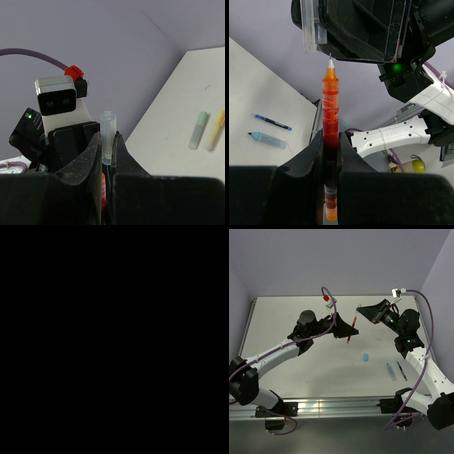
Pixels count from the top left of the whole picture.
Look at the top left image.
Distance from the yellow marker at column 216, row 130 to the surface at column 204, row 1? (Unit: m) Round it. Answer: ~0.39 m
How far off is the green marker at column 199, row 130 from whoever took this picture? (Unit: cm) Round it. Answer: That's 57 cm.
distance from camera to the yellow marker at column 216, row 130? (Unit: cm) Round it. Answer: 52 cm, roughly.
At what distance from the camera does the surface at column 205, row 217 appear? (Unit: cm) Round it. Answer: Roughly 3 cm.
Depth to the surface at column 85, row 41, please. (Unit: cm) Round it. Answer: 79 cm from the camera.
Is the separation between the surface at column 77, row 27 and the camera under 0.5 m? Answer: No
